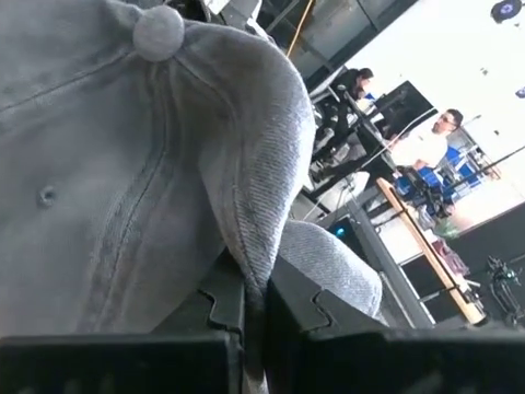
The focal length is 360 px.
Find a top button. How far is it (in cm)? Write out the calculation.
Pixel: (160, 32)
Endpoints: (132, 33), (184, 33)
Size in the image = 184 − 132 = 52 px
True size ≈ 2.0 cm
Depth = focal length × true size / size in the image = 360 × 2.0 / 52 = 13.8 cm
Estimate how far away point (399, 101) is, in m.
3.72
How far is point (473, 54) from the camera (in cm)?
425.6
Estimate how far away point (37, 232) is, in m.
0.14
